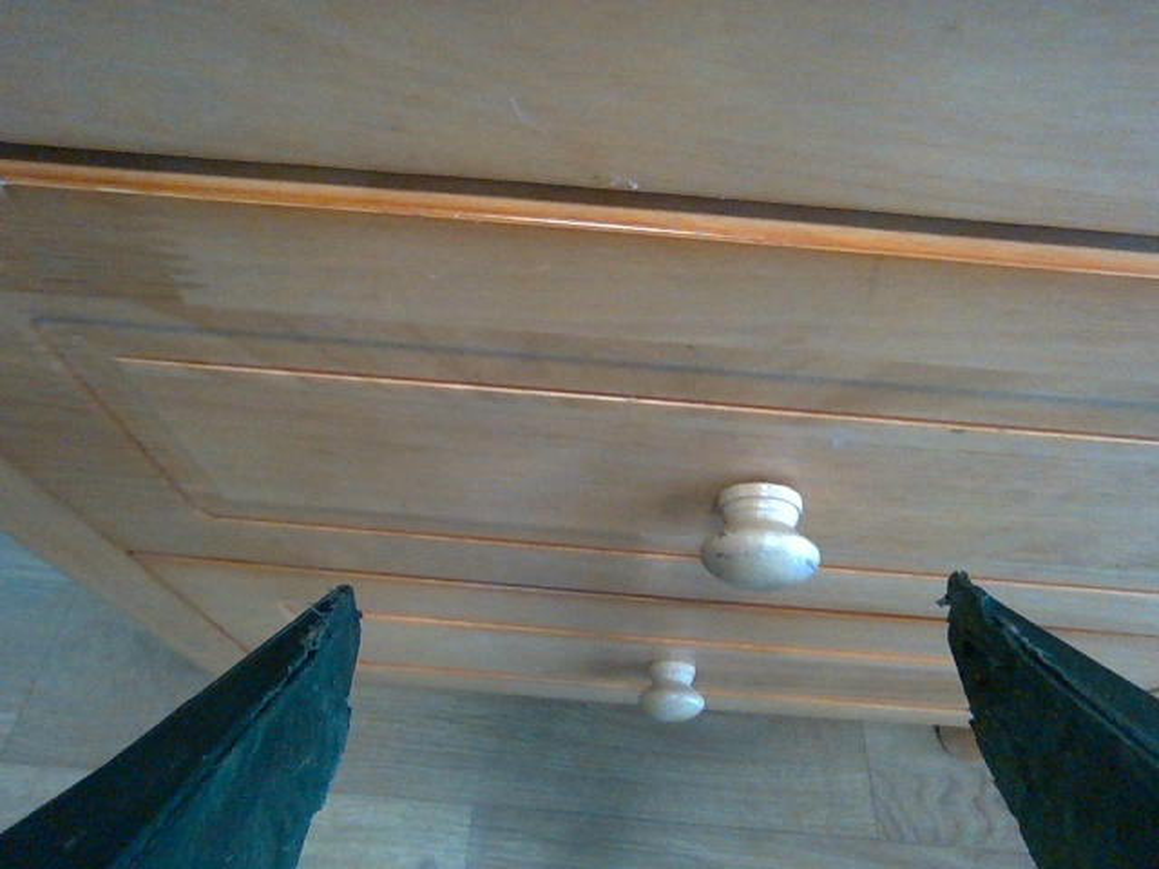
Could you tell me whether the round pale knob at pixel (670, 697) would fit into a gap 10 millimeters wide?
no
